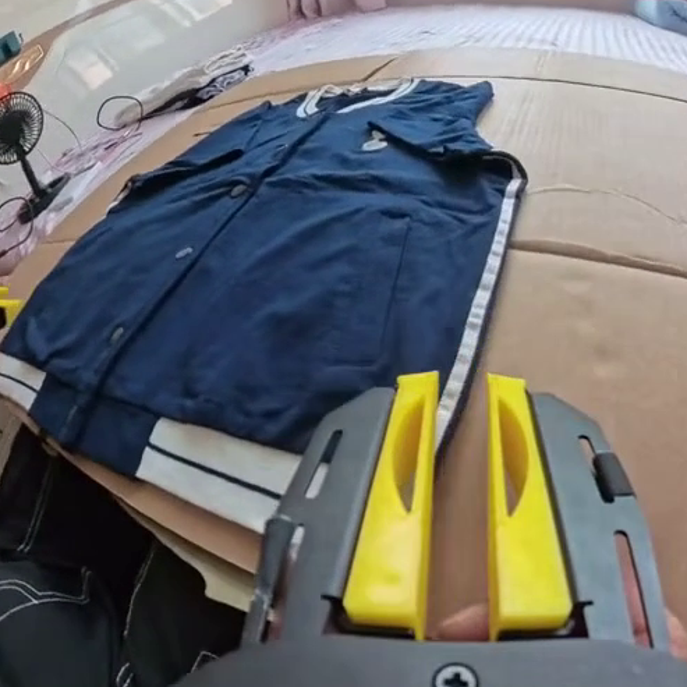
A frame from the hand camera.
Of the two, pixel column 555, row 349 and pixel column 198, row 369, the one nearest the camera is pixel column 555, row 349.
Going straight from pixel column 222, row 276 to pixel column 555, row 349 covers 37.4 cm.
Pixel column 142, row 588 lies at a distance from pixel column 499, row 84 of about 105.5 cm.
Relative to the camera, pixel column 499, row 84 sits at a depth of 73.5 cm.
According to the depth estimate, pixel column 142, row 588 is 32.3 cm from the camera.
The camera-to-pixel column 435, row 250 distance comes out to 38.8 cm.
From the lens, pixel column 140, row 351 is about 43.1 cm away.
